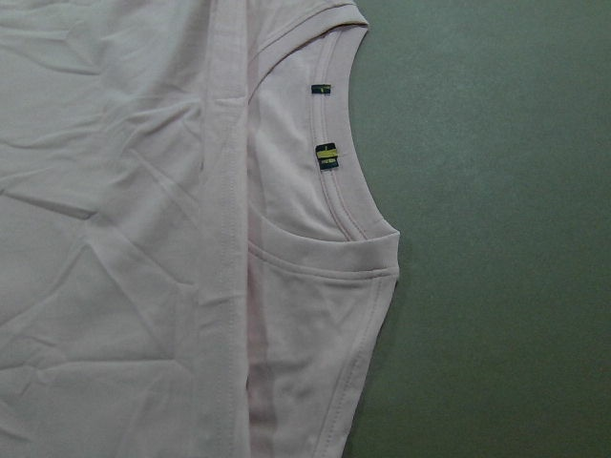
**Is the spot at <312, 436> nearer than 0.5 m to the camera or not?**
yes

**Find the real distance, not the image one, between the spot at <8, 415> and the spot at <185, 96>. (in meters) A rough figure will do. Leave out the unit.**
0.21

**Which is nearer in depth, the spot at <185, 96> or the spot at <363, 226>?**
spot at <363, 226>

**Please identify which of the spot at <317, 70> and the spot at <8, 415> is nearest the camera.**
spot at <8, 415>

